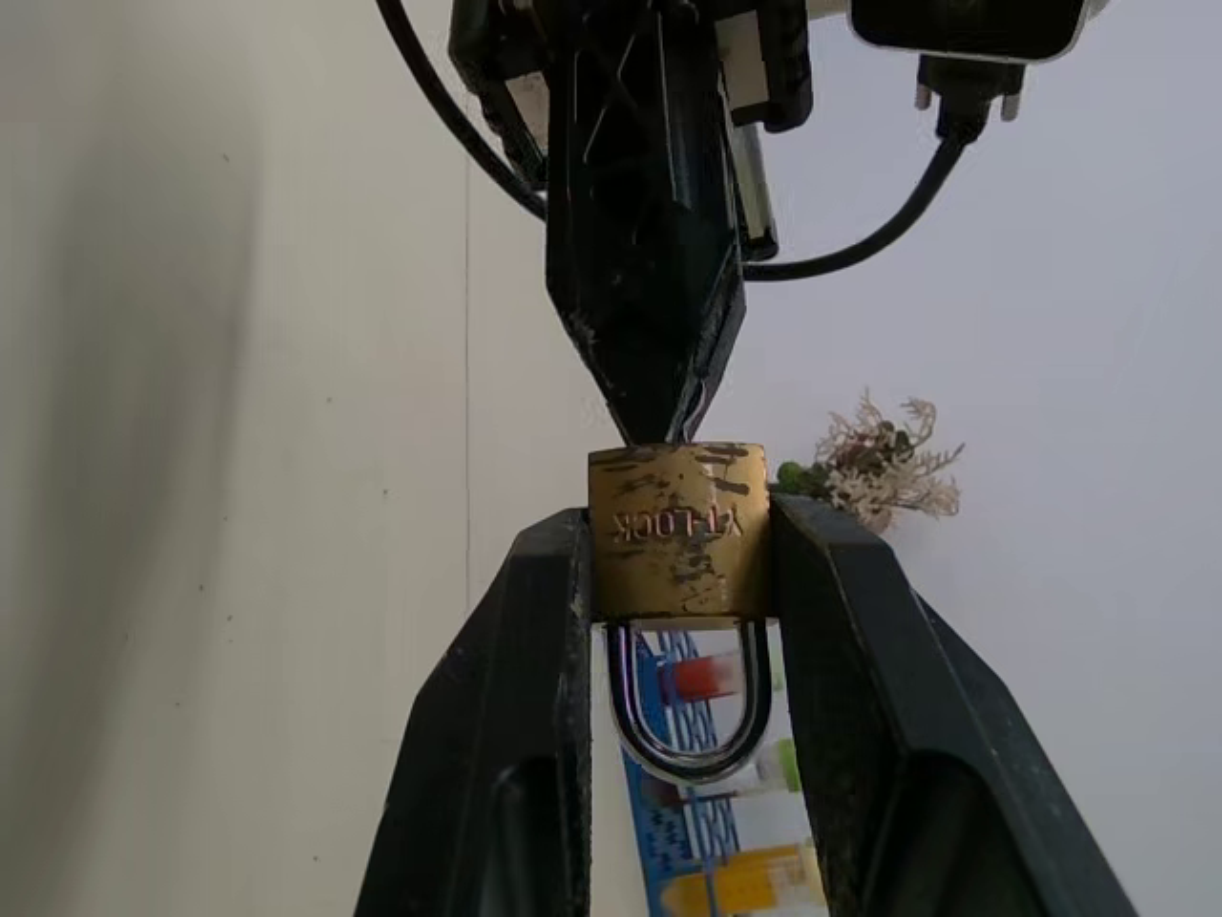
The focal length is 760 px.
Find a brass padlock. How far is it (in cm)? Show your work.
Position in the image: (678, 530)
Edges: (592, 531), (768, 531)
Size in pixels = 768 - 592 = 176 px
Actual size ≈ 2.2 cm
Distance from the camera = focal length × actual size / size in pixels = 760 × 2.2 / 176 = 9.5 cm
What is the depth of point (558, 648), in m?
0.07
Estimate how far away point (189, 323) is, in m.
0.24
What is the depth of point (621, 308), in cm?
10.7
